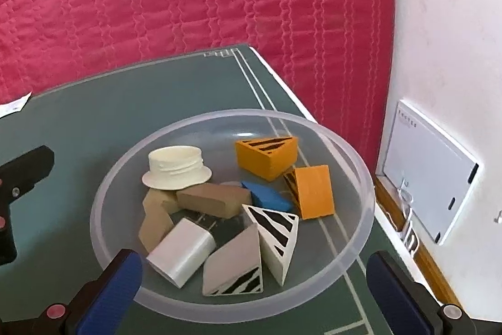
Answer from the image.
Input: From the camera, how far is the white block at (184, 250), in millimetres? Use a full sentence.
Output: The white block at (184, 250) is at a depth of 180 mm.
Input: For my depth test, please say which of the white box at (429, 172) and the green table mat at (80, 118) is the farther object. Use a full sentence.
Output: Of the white box at (429, 172) and the green table mat at (80, 118), the one sitting further away is the white box.
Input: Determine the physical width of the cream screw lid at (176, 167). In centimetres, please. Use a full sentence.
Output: To fit around the cream screw lid at (176, 167), the fingers should spread 5.2 cm.
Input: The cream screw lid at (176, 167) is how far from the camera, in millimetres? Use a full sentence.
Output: Along the camera's viewing axis, the cream screw lid at (176, 167) is 225 mm out.
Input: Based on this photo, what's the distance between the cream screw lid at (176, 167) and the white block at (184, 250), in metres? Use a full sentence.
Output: The Euclidean distance from the cream screw lid at (176, 167) to the white block at (184, 250) measures 0.075 m.
